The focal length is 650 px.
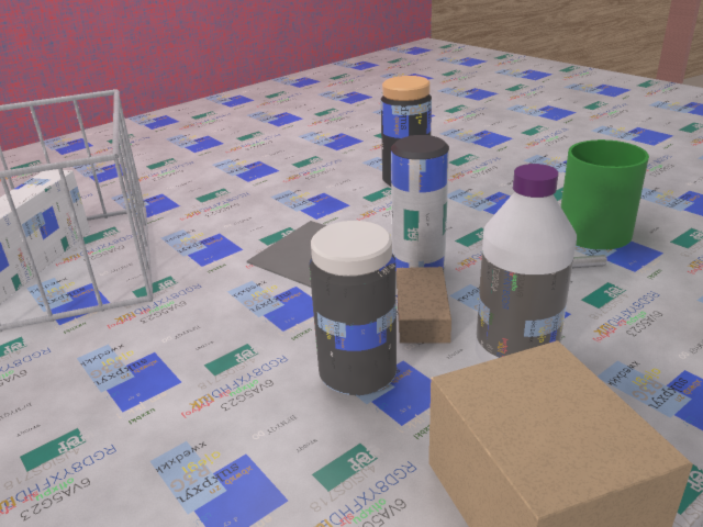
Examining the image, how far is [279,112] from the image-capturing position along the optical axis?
1122mm

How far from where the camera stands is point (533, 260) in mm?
465

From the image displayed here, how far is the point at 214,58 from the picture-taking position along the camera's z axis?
1.207 metres

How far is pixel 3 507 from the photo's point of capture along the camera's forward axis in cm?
42.8

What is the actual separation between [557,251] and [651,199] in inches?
14.84

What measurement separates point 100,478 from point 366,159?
59.2cm

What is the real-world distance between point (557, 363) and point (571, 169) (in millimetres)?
311

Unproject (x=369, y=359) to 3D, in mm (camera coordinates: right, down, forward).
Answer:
(13, 72, 485)

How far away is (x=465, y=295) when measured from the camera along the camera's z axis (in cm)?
62.1

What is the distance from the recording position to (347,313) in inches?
18.17

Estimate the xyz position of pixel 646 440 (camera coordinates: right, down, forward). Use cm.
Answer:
(15.9, 9.6, 35.8)

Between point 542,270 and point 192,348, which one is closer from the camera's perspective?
point 542,270

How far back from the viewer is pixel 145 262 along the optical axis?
0.670 m

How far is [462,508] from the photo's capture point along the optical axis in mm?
408

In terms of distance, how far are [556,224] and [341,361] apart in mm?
184

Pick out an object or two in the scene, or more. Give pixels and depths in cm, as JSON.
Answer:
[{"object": "box", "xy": [4, 240], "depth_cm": 63.8}, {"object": "mug", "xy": [603, 191], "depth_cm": 64.9}, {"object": "jar", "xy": [354, 306], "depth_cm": 45.8}]
